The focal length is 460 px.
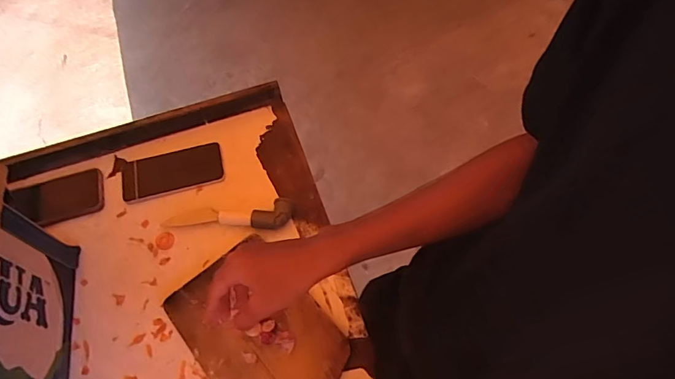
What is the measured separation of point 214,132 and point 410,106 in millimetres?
1128

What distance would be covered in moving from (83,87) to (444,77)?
1399mm

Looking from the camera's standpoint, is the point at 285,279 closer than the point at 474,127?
Yes

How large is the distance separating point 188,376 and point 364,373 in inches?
9.23

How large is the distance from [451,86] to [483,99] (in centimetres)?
13.3

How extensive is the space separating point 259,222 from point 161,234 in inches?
6.04

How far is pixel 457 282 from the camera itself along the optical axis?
20.53 inches

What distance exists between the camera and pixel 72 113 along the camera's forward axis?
1.76 m

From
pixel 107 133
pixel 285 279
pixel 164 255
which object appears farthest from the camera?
pixel 107 133

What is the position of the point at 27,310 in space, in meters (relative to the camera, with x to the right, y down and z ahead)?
(-0.370, 0.145, 0.552)

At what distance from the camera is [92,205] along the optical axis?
738 millimetres

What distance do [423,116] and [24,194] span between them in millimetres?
1282

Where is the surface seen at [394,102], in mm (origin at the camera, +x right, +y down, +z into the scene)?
(220, -339, 1790)

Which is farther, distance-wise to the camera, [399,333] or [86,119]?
[86,119]

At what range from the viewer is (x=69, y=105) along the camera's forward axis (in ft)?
5.76

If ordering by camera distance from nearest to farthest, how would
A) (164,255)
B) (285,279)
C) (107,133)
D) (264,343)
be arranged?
(285,279), (264,343), (164,255), (107,133)

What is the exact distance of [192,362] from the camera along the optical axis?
618mm

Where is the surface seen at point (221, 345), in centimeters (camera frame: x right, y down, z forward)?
(-15.3, 20.6, 61.0)

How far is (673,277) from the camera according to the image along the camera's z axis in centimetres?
45.1

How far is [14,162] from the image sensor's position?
0.75 metres

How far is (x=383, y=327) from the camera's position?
52.3 centimetres

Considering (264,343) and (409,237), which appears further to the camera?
(264,343)

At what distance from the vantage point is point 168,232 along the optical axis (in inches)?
27.83
